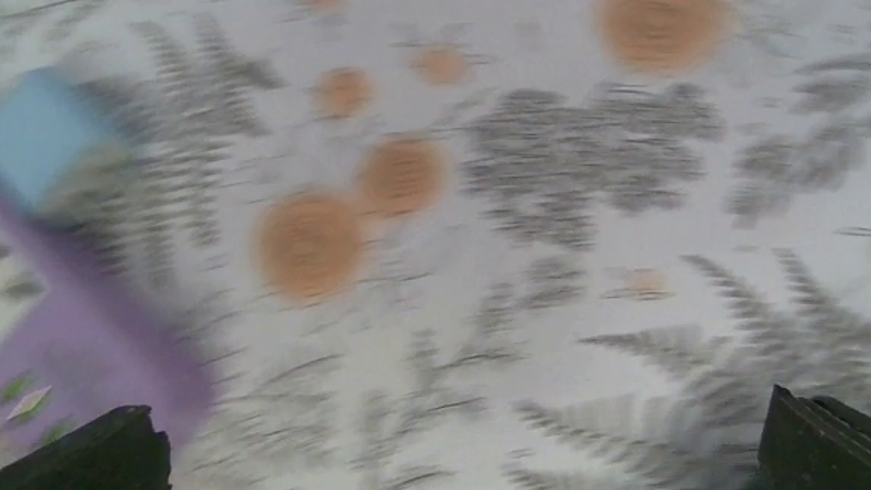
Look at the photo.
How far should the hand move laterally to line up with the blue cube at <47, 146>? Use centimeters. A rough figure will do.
Left: 15 centimeters
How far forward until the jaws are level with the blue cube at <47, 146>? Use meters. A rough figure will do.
0.14 meters
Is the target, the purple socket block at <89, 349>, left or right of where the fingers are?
Left
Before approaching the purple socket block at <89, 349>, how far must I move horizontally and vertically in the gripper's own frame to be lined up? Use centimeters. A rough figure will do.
Left: 12 centimeters; down: 6 centimeters
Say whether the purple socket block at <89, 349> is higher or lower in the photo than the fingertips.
Higher
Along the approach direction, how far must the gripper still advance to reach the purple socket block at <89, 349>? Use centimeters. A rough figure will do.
9 centimeters
